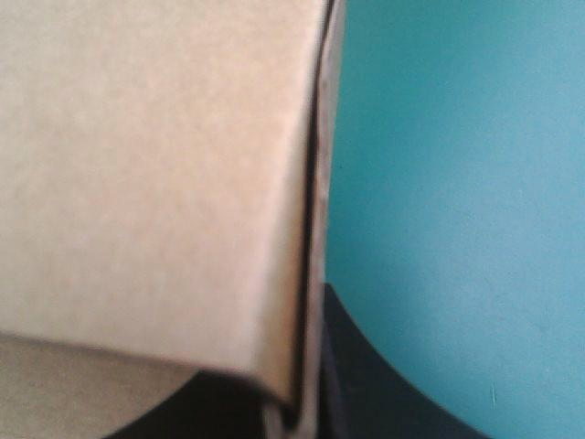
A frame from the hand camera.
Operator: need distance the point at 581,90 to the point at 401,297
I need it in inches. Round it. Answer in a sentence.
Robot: The estimated distance from the point at 401,297 to the point at 581,90 is 6 inches.
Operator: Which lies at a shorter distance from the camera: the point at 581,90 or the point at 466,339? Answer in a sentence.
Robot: In the depth comparison of the point at 581,90 and the point at 466,339, the closer one is the point at 466,339.
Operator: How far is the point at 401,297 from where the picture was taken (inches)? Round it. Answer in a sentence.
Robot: In this image, the depth of the point at 401,297 is roughly 8 inches.
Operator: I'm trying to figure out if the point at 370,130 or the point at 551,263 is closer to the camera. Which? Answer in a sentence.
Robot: Between the point at 370,130 and the point at 551,263, the one closer to the camera is the point at 551,263.
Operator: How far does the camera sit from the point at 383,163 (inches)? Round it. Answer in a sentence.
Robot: Relative to the camera, the point at 383,163 sits at a depth of 10 inches.
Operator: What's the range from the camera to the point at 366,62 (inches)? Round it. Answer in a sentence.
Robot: The point at 366,62 has a depth from the camera of 11 inches.
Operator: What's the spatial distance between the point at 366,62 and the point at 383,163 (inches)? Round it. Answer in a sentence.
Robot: As the crow flies, the point at 366,62 to the point at 383,163 is 3 inches.
